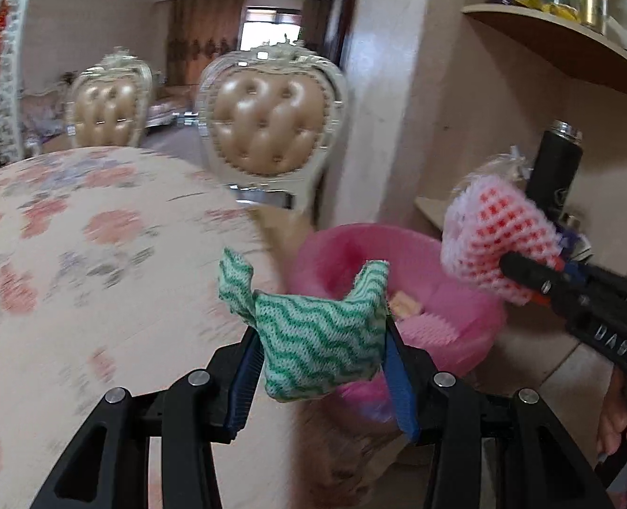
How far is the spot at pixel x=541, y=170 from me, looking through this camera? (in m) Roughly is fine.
0.28 m

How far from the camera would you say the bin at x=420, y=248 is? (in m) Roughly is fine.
0.41 m

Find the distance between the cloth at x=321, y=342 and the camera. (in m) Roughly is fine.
0.09 m

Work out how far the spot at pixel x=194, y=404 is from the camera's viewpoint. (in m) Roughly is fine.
0.06 m

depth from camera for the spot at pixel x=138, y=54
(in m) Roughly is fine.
3.44 m

